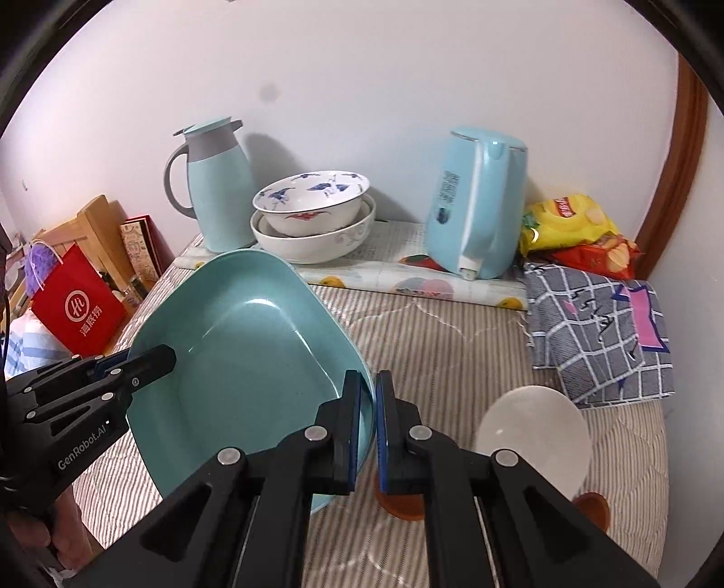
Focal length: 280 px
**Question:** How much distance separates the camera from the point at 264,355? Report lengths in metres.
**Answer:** About 0.149m.

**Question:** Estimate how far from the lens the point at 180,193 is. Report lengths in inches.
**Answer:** About 21.4in.

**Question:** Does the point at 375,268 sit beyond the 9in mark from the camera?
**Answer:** Yes.

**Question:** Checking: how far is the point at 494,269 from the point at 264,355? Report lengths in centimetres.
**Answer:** About 33.5cm.

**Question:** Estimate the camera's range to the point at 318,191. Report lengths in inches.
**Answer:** About 18.3in.

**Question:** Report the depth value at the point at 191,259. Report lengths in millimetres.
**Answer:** About 435mm.

